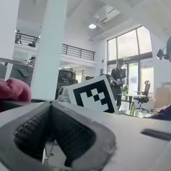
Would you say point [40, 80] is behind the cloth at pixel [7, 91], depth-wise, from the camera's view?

yes

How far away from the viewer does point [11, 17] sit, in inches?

It's about 73.9 in away.

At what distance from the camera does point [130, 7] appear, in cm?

The camera is 171.7 cm from point [130, 7].

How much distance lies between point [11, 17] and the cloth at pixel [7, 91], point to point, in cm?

About 311.9 cm, straight-line.

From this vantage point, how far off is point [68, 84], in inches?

79.2 in.

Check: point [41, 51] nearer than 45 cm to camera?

no

